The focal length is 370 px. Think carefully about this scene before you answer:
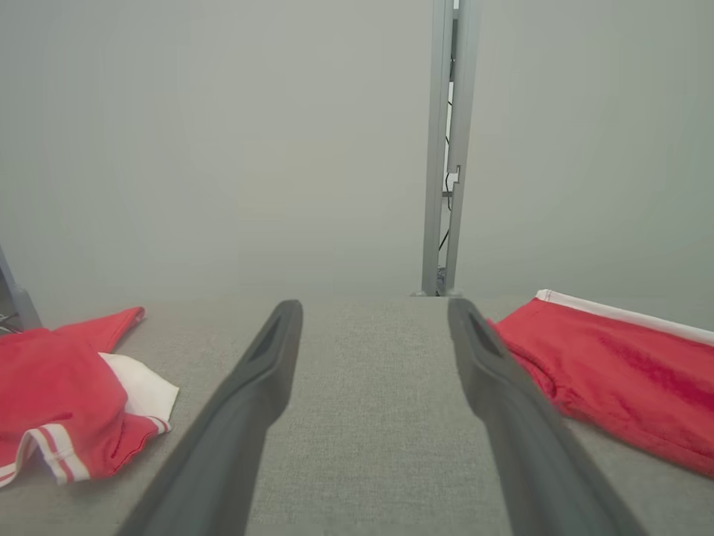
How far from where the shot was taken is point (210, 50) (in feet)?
2.115

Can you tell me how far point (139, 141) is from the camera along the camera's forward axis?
2.373ft

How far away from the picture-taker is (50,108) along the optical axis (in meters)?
0.715

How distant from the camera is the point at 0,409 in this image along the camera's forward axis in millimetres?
275

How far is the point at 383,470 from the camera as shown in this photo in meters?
0.242

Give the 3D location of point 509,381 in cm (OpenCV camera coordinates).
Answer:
(3.0, 2.3, 7.2)

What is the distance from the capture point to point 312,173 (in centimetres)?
71.4

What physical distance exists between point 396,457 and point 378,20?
644 mm

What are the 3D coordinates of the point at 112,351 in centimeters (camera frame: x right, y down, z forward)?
(-25.6, 8.7, 39.8)

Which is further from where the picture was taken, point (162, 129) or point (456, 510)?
point (162, 129)

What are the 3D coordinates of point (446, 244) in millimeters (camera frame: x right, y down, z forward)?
(184, -48, 758)

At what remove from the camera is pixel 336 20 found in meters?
0.606

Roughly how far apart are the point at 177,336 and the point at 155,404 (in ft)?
0.418

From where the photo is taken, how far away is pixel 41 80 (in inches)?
27.32

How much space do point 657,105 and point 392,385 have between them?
69.5 cm

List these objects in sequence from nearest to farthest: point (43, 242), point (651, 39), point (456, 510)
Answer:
point (456, 510) → point (651, 39) → point (43, 242)

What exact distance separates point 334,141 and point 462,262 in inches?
13.96

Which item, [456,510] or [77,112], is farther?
[77,112]

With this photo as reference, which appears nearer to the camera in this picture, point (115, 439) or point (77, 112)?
point (115, 439)

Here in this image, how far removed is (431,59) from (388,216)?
289 millimetres

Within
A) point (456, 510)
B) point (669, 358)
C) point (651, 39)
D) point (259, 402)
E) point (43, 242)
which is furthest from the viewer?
point (43, 242)

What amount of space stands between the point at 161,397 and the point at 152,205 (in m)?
0.585

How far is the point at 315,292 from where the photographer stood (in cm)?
81.7
